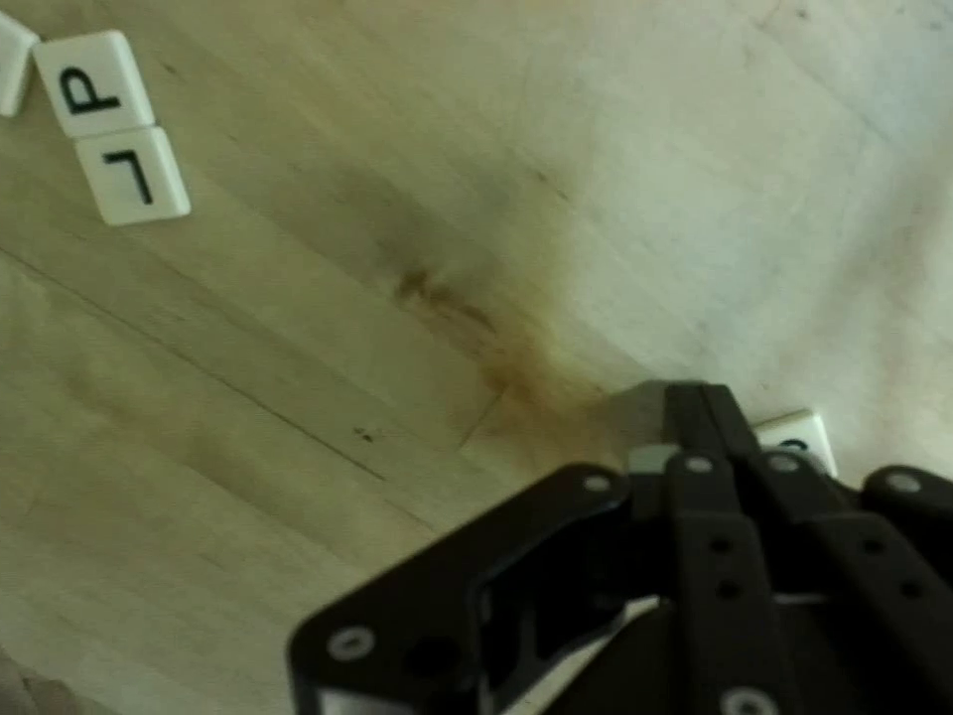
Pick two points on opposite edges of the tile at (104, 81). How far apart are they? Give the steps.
Actual size ~ 2.0 cm
Endpoints: (50, 100), (138, 70)
Size in the image = sqrt((138 - 50)**2 + (100 - 70)**2) = 93 px
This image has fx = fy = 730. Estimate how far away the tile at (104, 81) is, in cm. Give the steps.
Depth = focal length * actual size / size in the image = 730 * 2.0 / 93 = 15.7 cm
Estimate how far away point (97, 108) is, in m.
0.151
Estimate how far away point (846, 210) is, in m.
0.156
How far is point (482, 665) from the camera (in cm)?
9.3
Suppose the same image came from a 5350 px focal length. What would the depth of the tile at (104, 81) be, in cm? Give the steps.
Depth = focal length * actual size / size in the image = 5350 * 2.0 / 93 = 115.1 cm
